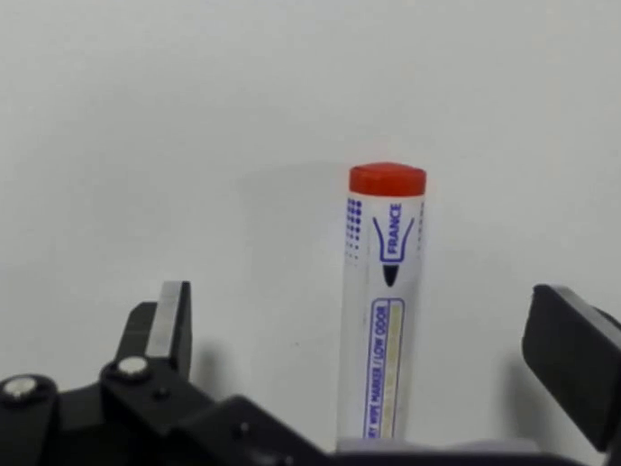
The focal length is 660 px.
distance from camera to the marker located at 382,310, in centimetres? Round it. 17 centimetres
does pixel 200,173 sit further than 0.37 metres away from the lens nope
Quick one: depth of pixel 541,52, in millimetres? 179 millimetres
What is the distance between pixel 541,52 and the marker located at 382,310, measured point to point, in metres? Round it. 0.08 metres
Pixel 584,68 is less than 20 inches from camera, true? yep
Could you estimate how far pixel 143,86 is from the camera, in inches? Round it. 7 inches
